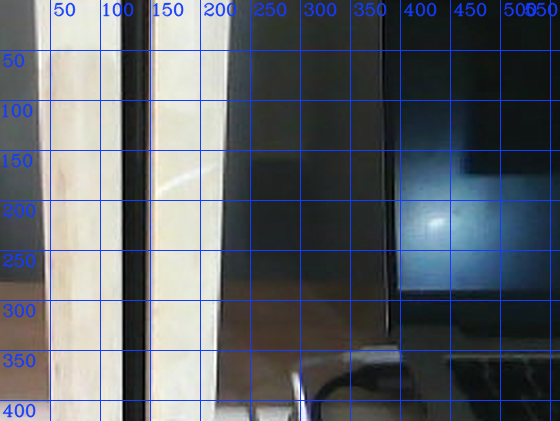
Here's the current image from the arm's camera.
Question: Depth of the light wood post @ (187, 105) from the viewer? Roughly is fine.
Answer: Around 188 mm

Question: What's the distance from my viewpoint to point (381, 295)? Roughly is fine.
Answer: Around 539 mm

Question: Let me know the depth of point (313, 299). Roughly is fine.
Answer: Around 533 mm

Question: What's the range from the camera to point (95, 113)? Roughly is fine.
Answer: Around 187 mm

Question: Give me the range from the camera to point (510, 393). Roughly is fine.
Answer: Around 441 mm

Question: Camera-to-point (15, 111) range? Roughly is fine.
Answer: Around 579 mm

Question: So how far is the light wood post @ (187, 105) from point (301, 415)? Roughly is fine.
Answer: Around 236 mm

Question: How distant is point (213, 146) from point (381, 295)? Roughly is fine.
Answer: Around 358 mm

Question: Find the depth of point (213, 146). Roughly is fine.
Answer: Around 191 mm

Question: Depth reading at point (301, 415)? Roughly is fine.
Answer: Around 400 mm

